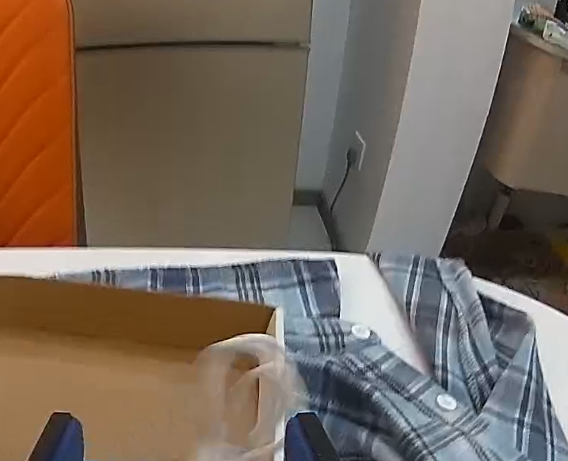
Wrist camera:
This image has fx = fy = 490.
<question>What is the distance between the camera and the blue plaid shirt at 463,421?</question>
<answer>about 240 mm</answer>
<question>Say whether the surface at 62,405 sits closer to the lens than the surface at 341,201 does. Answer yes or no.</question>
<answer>yes</answer>
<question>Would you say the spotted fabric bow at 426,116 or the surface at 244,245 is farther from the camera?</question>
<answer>not in this picture</answer>
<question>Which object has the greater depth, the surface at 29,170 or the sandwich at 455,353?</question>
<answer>no sandwich in this image</answer>
